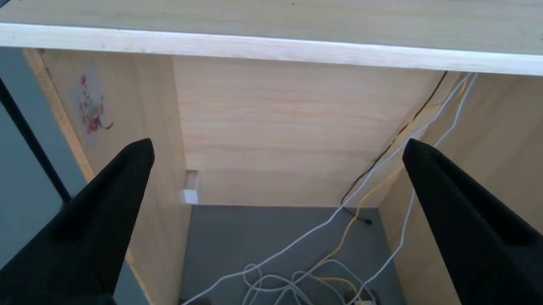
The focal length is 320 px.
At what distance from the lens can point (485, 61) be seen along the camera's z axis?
252 millimetres

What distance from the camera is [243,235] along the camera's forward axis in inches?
46.95

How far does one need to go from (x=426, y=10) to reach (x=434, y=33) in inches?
2.21

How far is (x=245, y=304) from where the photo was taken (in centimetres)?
104.0

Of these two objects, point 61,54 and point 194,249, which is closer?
point 61,54

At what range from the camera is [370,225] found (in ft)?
4.140

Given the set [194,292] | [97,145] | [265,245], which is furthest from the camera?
[265,245]

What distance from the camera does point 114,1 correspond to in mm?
255

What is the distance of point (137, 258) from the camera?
562mm

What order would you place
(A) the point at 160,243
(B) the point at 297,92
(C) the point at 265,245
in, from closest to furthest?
1. (A) the point at 160,243
2. (B) the point at 297,92
3. (C) the point at 265,245

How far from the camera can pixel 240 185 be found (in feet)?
3.832

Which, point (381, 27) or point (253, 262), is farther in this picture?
point (253, 262)

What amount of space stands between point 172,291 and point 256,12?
852 mm

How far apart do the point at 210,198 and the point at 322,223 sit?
430mm

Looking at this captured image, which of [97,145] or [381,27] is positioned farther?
[97,145]

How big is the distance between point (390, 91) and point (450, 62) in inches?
27.49

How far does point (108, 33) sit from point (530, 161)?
807 mm

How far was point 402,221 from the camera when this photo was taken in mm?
1146

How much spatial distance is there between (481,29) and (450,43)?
5.7 cm

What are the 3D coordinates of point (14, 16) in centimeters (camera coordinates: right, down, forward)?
(-17.8, -9.4, 22.2)

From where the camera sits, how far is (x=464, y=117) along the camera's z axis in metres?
0.878

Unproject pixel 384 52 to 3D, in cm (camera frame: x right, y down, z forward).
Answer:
(8.1, -7.1, 24.1)

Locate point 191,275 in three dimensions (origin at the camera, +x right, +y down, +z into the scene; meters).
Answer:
(-0.269, 0.415, 1.080)
